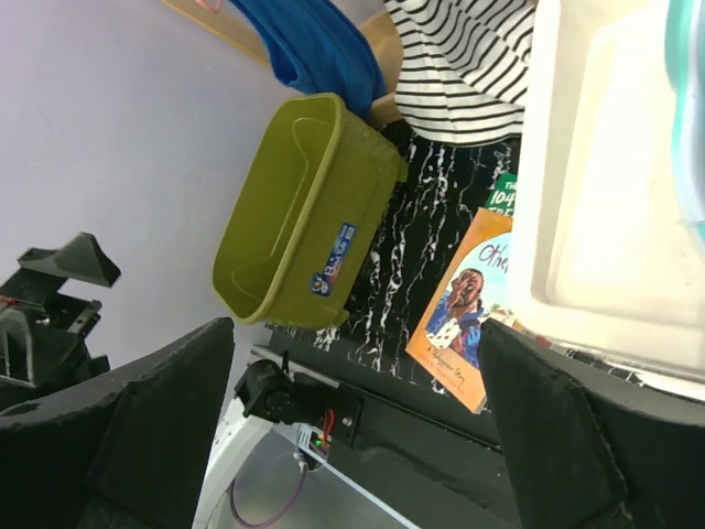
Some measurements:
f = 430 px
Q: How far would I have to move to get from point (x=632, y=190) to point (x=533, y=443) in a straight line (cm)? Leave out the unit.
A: 15.9
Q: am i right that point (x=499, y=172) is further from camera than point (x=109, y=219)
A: No.
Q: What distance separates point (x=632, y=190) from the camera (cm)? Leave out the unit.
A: 20.5
